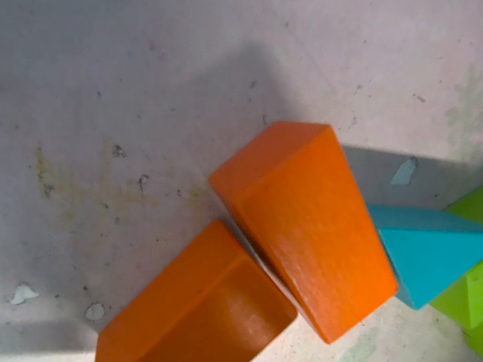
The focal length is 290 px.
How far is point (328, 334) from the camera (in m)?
0.09
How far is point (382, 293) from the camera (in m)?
0.09
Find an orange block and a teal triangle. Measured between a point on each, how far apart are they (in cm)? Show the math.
Orange block: pixel (285, 186), depth ≈ 7.2 cm
Teal triangle: pixel (437, 244), depth ≈ 9.4 cm
Difference in the image plane ≈ 5.6 cm
Depth difference = 9.4 - 7.2 = 2.2 cm
Straight-line distance = √(difference in the image plane² + depth difference²) = √(5.6² + 2.2²) = 6.0 cm
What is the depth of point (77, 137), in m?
0.08
